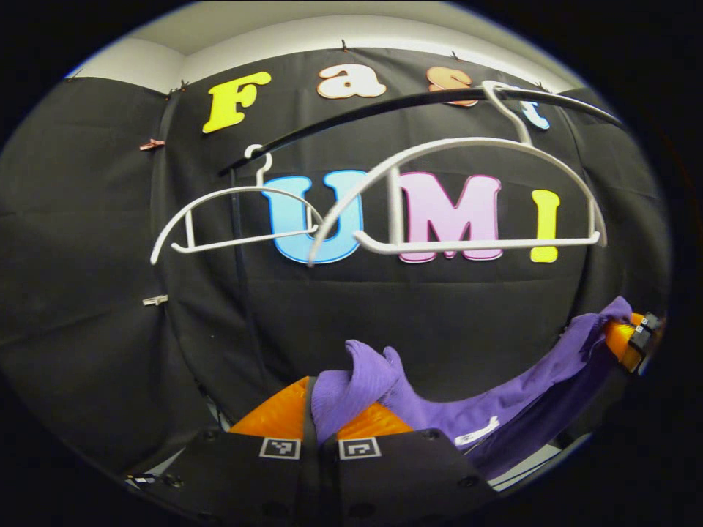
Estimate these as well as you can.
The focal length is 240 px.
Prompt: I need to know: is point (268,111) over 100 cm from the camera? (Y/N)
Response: N

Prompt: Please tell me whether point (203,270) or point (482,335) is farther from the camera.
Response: point (203,270)

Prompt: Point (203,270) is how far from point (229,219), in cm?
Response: approx. 24.6 cm

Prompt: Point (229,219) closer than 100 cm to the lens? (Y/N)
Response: Y

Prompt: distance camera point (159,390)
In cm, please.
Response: approx. 57.8 cm

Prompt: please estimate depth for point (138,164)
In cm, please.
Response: approx. 54.1 cm

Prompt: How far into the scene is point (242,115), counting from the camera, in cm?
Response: approx. 60.2 cm

